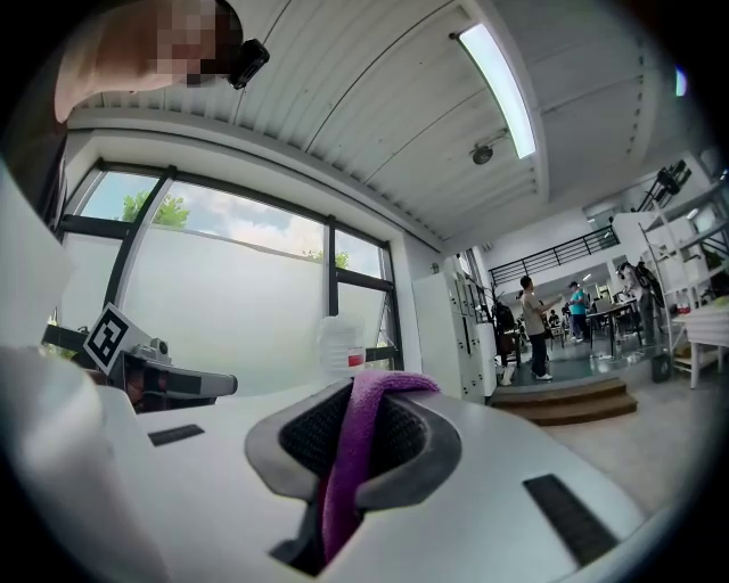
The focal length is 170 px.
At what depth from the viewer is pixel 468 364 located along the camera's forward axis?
5.138ft

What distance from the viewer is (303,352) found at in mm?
1335

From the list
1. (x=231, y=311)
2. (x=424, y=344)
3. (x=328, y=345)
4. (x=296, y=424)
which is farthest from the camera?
(x=424, y=344)

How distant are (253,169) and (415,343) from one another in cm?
231.7

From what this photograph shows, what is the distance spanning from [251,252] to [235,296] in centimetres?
38.8

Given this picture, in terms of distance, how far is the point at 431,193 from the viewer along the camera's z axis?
1.88 m

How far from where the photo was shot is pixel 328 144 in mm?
1263

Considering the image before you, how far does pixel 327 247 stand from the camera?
5.597ft

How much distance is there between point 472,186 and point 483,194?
0.885 ft

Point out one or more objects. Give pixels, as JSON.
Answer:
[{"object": "cloth", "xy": [351, 456]}]

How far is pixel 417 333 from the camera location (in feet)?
6.01

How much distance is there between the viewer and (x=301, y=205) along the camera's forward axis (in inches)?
63.85

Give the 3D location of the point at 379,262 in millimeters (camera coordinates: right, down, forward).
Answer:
(253, -446, 2328)

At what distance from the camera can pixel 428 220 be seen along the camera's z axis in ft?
7.85

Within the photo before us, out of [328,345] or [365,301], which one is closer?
[328,345]

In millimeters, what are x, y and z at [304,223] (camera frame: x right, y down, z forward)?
(-583, -733, 1648)

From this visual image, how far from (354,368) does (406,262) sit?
1.61m
